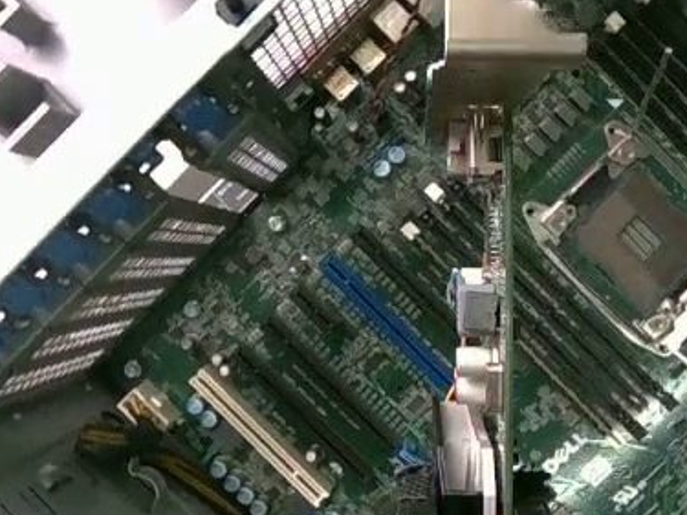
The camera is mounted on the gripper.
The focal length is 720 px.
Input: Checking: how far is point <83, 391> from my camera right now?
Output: I'd say 35.1 cm.
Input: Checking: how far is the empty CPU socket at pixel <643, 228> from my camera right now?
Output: I'd say 33.8 cm.
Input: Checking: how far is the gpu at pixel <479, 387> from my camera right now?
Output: I'd say 15.2 cm.
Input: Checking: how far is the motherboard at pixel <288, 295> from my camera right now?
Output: I'd say 35.4 cm.
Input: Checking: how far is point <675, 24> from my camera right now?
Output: I'd say 33.6 cm.
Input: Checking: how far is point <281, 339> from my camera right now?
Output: I'd say 34.9 cm.
